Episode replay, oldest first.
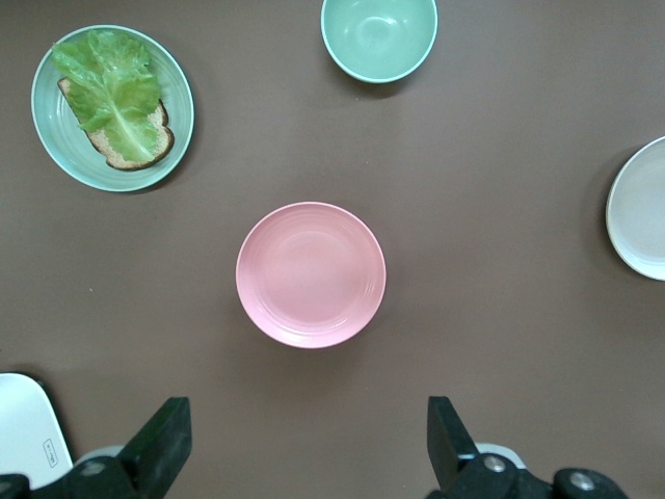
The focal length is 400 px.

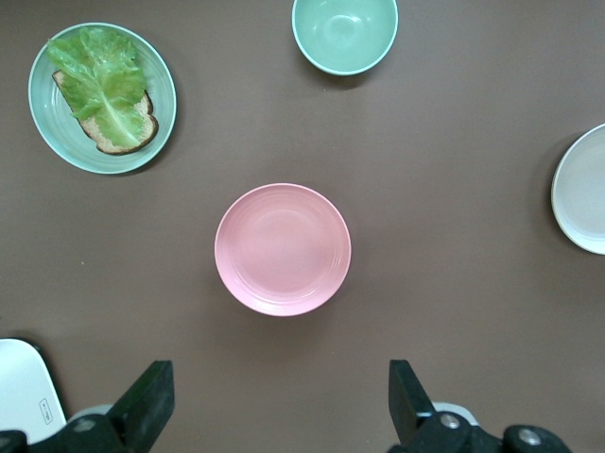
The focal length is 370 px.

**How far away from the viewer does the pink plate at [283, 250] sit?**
55.5 centimeters

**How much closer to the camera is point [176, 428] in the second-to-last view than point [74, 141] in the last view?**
37.9 centimeters

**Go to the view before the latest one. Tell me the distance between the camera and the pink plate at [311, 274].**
55.5 centimeters

